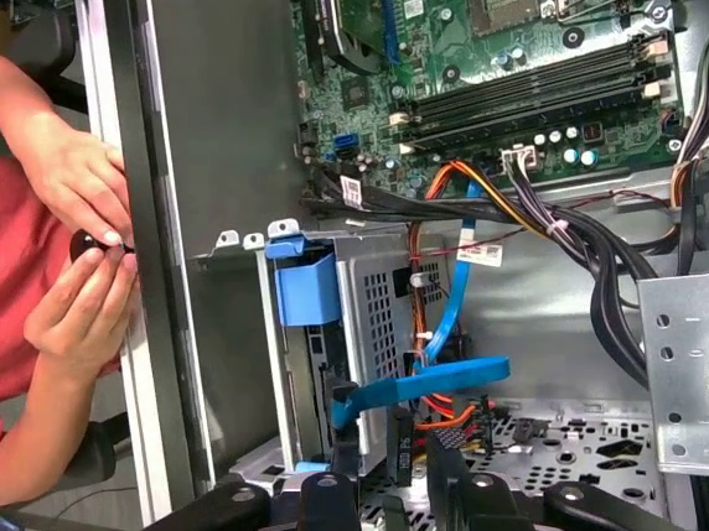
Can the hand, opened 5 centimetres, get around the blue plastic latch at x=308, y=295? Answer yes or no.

yes

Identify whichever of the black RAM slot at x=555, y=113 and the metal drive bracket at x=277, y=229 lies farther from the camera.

the black RAM slot

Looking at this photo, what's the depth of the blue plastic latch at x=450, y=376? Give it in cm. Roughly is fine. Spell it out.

eighteen centimetres

